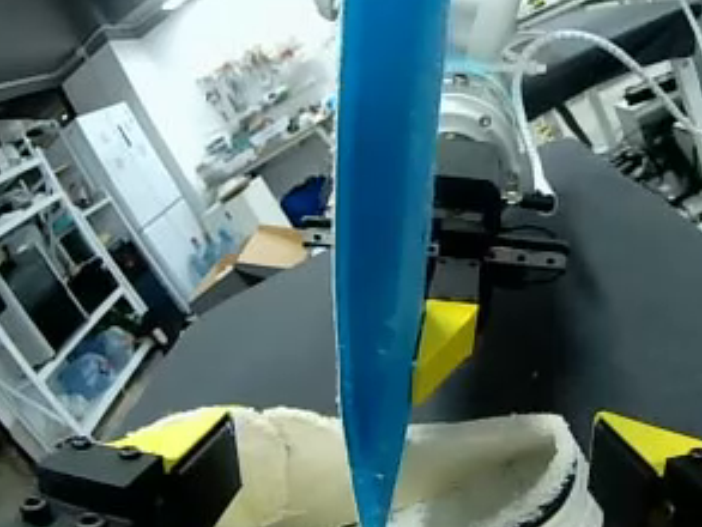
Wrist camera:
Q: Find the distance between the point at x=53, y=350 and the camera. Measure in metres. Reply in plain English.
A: Looks like 2.74 meters.
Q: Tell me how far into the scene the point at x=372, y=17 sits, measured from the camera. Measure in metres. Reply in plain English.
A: Its depth is about 0.08 meters.
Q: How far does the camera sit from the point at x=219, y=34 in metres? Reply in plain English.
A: It's about 4.57 meters away.
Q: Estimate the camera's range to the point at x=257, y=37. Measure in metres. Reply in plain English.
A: About 4.55 meters.
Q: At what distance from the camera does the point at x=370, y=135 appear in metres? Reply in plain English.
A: Depth: 0.09 meters.
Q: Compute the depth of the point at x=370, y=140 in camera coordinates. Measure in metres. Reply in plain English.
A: Around 0.09 meters.
